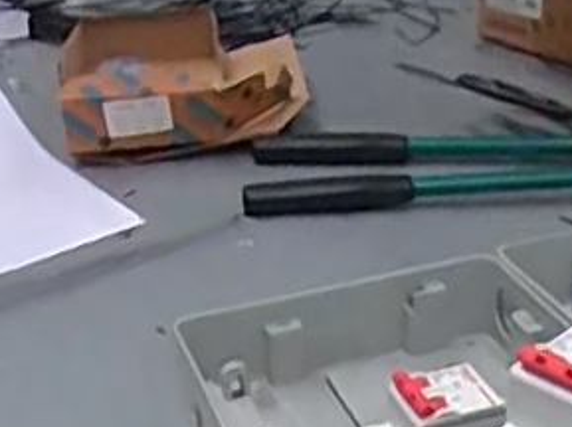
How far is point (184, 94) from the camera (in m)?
1.05
